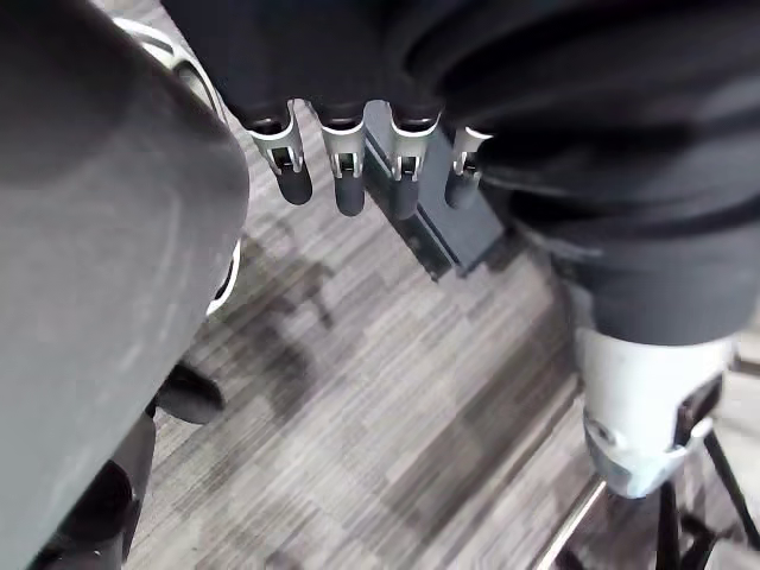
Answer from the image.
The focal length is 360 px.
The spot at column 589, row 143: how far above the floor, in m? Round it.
0.60 metres
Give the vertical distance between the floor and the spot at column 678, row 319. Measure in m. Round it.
0.60 metres
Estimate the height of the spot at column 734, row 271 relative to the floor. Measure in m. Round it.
0.60 metres
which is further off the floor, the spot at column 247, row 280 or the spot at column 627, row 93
the spot at column 627, row 93
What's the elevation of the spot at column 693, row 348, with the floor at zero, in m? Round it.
0.59 metres
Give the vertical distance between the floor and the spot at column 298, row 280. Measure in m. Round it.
0.00 metres
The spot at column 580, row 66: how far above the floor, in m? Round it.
0.61 metres
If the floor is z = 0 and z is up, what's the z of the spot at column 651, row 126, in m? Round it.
0.61 metres
